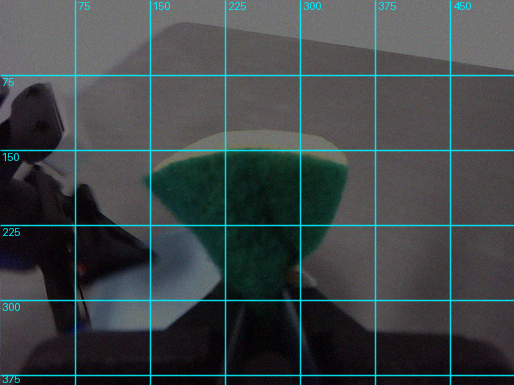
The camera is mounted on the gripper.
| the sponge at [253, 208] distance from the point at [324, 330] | 3.4 centimetres |
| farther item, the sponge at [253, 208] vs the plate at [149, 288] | the plate |
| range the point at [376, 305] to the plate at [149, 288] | 24.8 centimetres |
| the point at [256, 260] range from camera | 9.7 centimetres |
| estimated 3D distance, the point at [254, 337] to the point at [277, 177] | 4.6 centimetres |
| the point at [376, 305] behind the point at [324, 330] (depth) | 29.6 centimetres |
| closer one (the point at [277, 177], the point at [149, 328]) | the point at [277, 177] |
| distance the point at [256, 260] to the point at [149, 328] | 33.9 centimetres |
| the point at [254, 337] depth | 10.1 centimetres |
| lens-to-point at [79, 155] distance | 24.9 centimetres |
